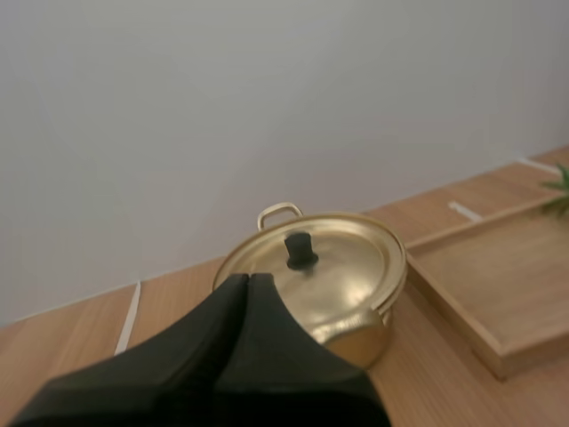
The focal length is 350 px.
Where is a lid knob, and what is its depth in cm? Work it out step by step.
Position in the image: (303, 258)
Edge pixels: (299, 232), (303, 269)
Span in the image = sqrt((303 - 299)^2 + (269 - 232)^2) = 37 px
Actual span: about 3.1 cm
Depth = focal length * actual span / span in the image = 350 * 3.1 / 37 = 29.3 cm
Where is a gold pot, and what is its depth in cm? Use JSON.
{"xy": [336, 266], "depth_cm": 28.4}
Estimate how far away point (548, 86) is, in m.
0.52
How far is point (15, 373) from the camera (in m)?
0.38
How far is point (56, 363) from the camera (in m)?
0.37
